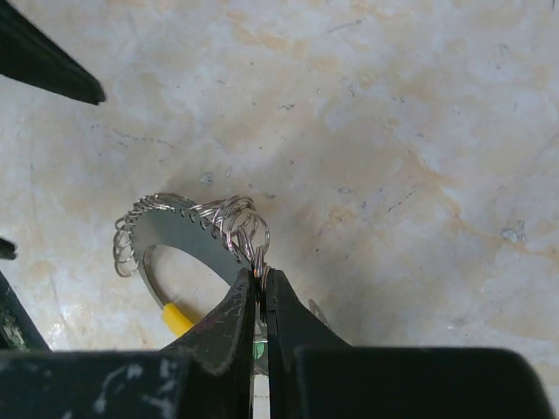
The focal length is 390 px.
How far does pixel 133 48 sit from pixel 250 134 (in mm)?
108

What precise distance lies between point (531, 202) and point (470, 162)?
3.5 cm

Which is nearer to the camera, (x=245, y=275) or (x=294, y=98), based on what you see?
(x=245, y=275)

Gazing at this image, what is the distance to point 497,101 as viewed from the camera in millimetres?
202

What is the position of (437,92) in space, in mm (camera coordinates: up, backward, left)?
(62, -211, -84)

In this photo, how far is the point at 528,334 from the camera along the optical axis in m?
0.187

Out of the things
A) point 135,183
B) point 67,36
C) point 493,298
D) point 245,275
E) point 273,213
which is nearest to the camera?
point 245,275

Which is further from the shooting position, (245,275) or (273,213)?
(273,213)

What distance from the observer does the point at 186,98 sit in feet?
0.829

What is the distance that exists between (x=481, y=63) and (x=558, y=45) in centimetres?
3.5

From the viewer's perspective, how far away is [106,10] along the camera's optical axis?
278 millimetres

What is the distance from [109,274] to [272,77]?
0.539 ft

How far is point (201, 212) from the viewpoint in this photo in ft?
0.580

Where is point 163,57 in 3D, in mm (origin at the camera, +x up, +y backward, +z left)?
(100, -260, 77)

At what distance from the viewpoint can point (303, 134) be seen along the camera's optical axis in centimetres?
22.9

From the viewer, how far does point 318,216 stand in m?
0.222

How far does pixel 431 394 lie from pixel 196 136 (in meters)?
0.234

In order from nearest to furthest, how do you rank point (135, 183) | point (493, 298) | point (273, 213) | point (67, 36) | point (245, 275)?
point (245, 275), point (493, 298), point (273, 213), point (135, 183), point (67, 36)

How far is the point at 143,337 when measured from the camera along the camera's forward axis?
24.5cm

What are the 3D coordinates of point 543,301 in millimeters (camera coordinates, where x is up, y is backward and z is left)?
(-45, -187, -128)

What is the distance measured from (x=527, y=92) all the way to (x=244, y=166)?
6.08 inches

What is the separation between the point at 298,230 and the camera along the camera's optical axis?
0.224 metres
